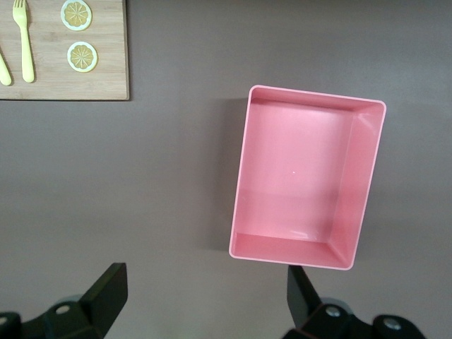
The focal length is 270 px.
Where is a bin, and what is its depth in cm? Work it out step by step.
Pixel: (318, 94)
Edge pixels: (239, 170), (369, 187)
Apparent size = sqrt((369 - 239)^2 + (187 - 170)^2) = 131 px
Real size: about 25.4 cm
Distance = focal length * real size / apparent size = 270 * 25.4 / 131 = 52.4 cm
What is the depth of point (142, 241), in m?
0.623
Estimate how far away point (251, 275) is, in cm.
63.4
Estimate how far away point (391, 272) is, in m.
0.627
